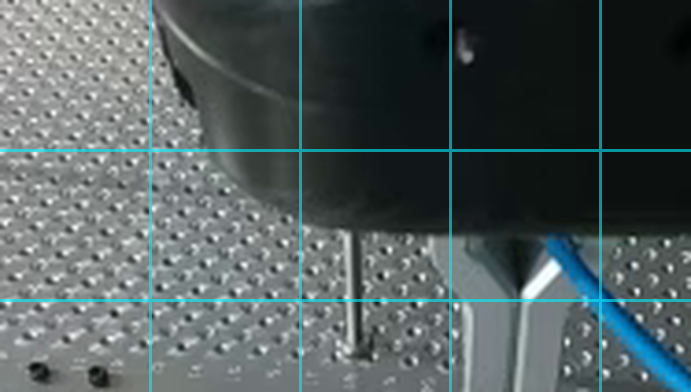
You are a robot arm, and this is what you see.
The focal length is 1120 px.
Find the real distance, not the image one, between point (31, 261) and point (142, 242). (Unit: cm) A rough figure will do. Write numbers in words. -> six centimetres
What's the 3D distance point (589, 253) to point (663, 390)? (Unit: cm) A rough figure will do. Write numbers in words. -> ten centimetres
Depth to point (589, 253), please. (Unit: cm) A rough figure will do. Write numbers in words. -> sixty-four centimetres
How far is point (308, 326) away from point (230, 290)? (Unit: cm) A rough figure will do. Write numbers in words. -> five centimetres
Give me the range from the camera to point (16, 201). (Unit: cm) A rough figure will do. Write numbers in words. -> sixty-eight centimetres
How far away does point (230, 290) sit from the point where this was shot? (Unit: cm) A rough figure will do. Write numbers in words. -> sixty-two centimetres
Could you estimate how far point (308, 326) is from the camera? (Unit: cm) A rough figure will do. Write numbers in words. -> sixty centimetres
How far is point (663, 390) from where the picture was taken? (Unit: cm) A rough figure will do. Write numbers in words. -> fifty-six centimetres
